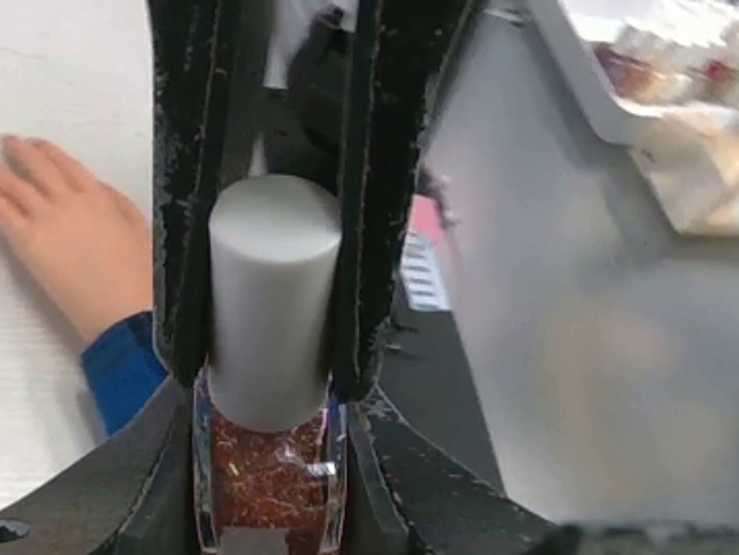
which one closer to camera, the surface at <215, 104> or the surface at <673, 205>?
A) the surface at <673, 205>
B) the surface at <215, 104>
B

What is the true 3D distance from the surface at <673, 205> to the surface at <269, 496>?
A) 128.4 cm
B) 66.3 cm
B

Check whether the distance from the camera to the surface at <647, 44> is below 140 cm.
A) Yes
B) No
A

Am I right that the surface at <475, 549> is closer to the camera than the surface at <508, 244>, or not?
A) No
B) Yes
B

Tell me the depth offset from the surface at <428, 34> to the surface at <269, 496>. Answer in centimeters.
2.1 cm

